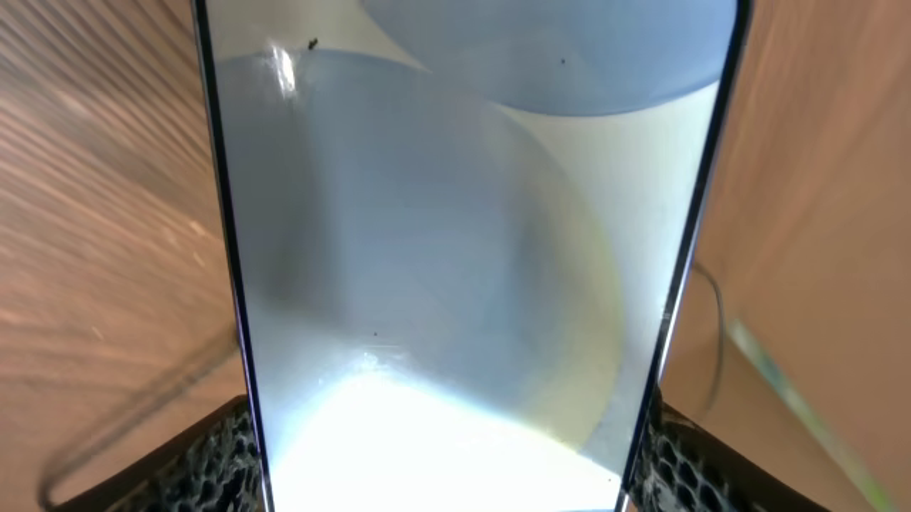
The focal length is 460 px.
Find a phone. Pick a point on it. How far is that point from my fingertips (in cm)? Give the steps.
Where the fingertips would meet: at (452, 420), depth ≈ 9.5 cm
Phone: at (466, 141), depth ≈ 7.1 cm
Forward = object depth − fingertip depth = 7.1 − 9.5 = -2.4 cm
Right of the fingertips ≈ 0.2 cm
Down from the fingertips ≈ -5.2 cm
Straight-line distance = √(forward² + right² + down²) = √((-2.4)² + 0.2² + (-5.2)²) = 5.7 cm
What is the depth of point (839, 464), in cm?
79.1
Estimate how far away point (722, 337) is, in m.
0.930
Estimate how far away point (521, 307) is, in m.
0.080
